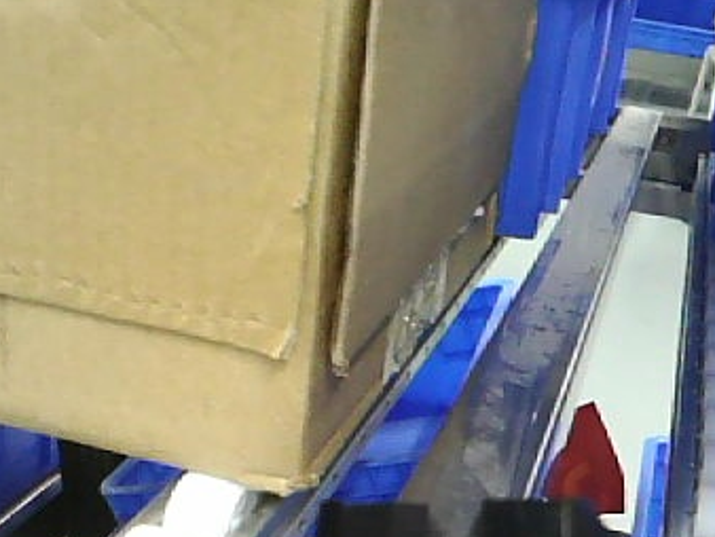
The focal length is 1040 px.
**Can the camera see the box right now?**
Yes

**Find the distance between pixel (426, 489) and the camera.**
35.4 cm

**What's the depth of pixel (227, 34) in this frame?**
28.9 cm

